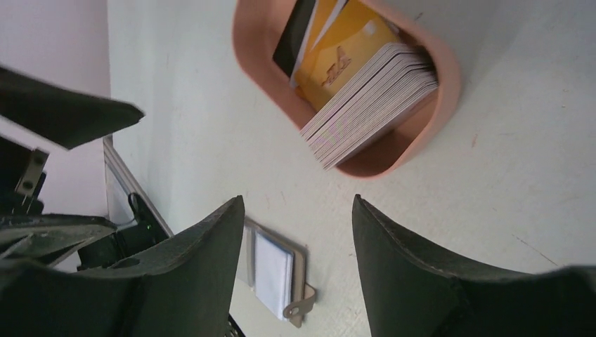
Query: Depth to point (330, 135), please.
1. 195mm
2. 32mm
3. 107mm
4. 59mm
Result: 1
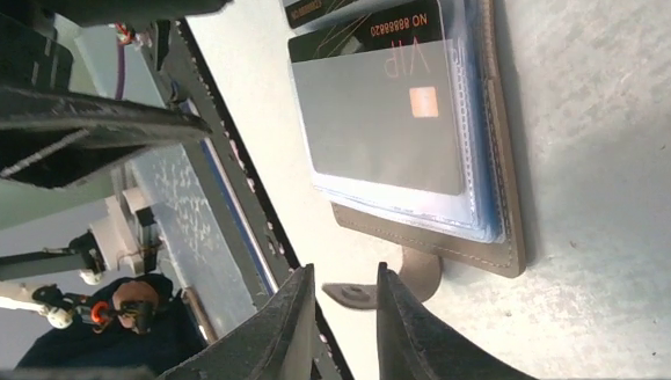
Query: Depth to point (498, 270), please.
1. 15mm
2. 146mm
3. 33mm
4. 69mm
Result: 2
